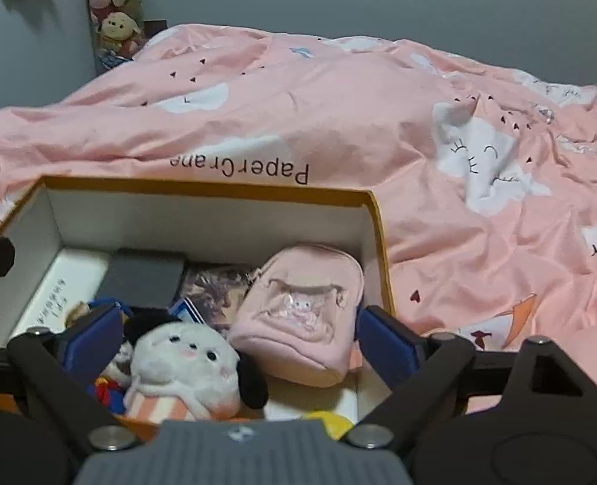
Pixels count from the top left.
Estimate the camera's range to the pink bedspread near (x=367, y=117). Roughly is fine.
~20 inches.
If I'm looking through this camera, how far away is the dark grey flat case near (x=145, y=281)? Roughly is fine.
~14 inches.
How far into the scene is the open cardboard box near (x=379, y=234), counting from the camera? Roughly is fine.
~12 inches.
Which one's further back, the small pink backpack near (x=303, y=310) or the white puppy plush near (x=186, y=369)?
The small pink backpack.
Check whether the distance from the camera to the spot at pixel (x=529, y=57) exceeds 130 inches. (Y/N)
N.
